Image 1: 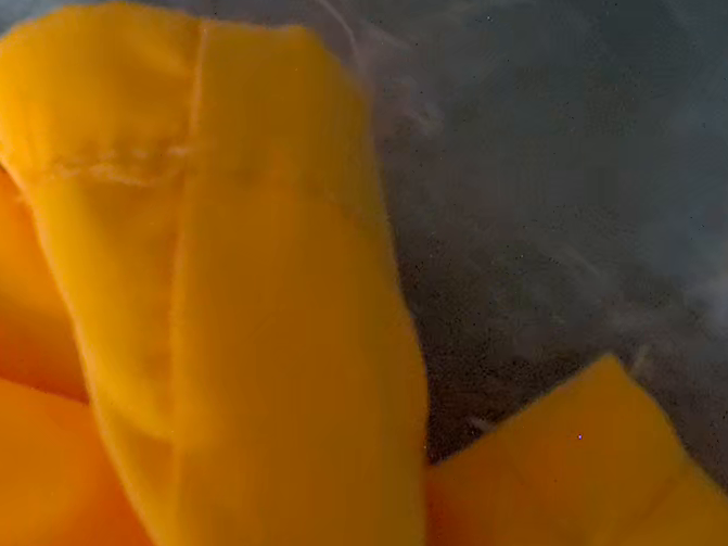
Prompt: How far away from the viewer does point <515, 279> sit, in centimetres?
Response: The range from the camera to point <515, 279> is 11.8 cm.

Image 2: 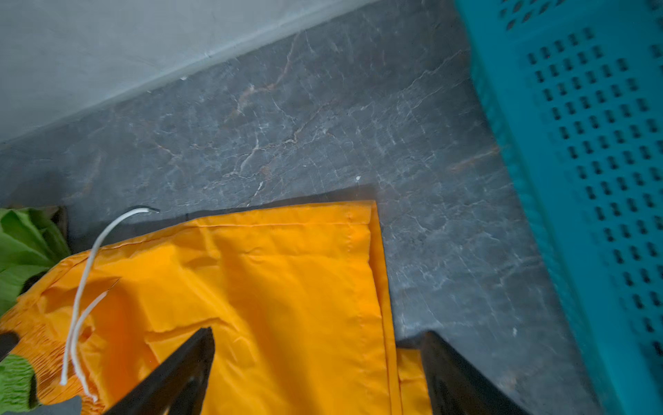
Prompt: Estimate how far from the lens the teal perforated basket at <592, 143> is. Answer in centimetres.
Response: From the lens, the teal perforated basket at <592, 143> is about 16.7 cm away.

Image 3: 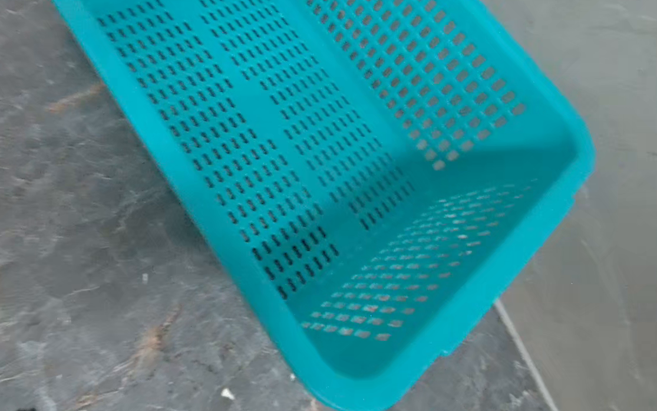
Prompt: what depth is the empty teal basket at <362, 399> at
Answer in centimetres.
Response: The camera sees the empty teal basket at <362, 399> at a depth of 16.9 cm.

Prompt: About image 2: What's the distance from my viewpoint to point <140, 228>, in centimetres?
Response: The picture puts point <140, 228> at a depth of 32.9 cm.

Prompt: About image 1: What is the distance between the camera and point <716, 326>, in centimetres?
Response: The distance from the camera to point <716, 326> comes out to 11.1 cm.

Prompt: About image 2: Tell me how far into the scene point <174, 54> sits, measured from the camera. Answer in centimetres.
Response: Looking through the camera, point <174, 54> is about 30.2 cm away.

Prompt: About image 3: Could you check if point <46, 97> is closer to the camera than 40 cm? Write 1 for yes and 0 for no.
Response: 1

